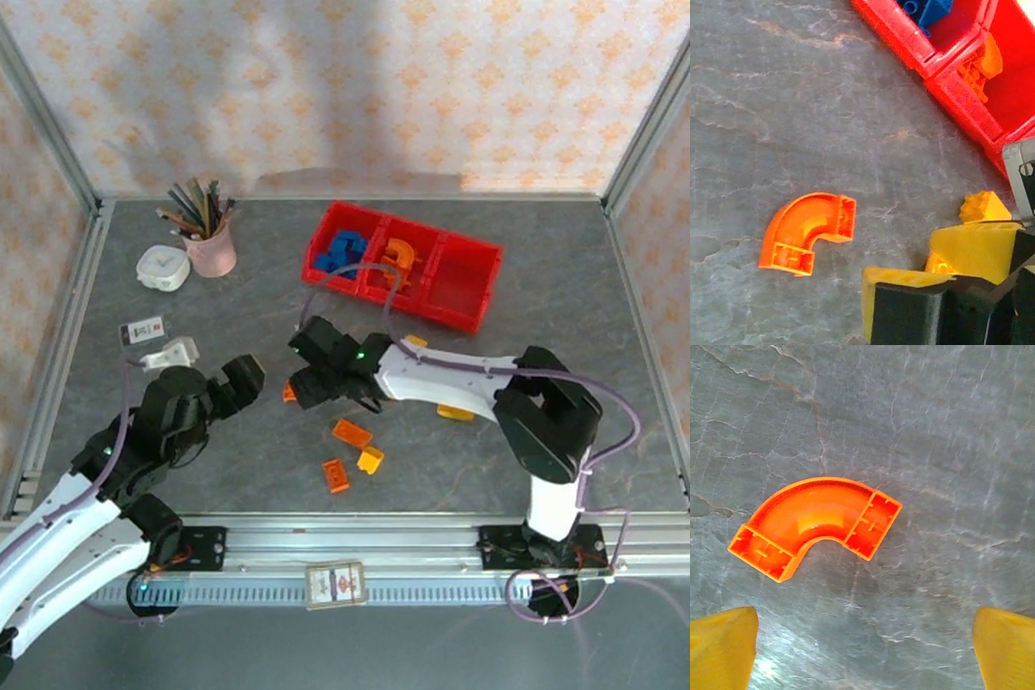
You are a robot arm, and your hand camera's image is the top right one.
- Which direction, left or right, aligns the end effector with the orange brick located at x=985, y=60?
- right
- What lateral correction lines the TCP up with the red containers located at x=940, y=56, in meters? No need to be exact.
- right by 0.12 meters
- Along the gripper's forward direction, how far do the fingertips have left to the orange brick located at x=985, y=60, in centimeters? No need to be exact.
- approximately 39 centimeters
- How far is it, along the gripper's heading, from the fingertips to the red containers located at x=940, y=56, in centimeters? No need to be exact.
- approximately 32 centimeters
